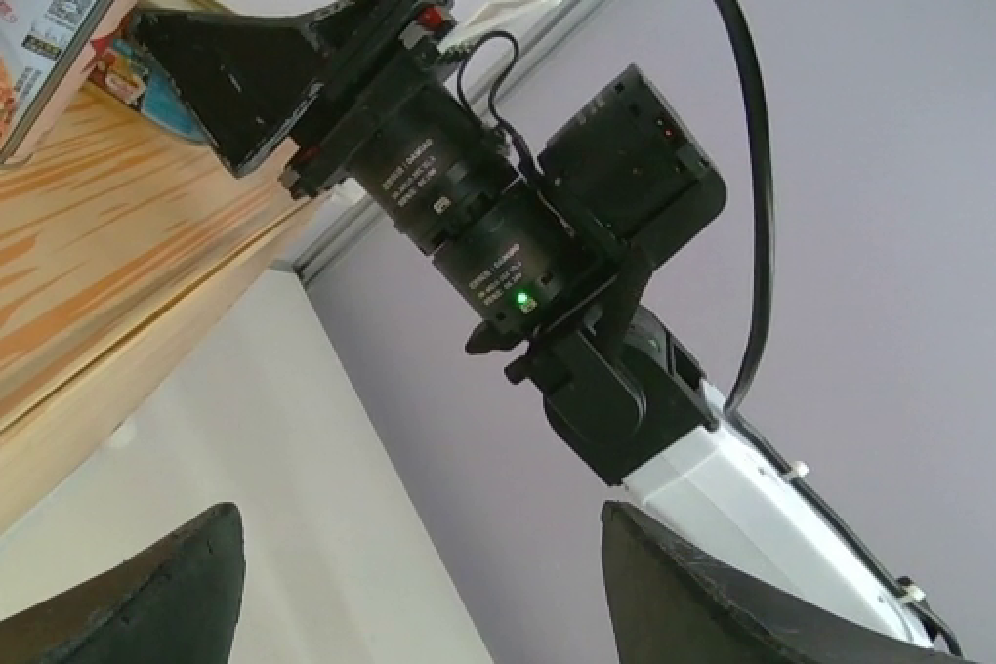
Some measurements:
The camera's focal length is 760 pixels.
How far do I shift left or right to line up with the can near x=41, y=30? Left 4.9 inches
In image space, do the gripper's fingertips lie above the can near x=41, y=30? No
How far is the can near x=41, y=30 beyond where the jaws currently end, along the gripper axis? 7.0 inches
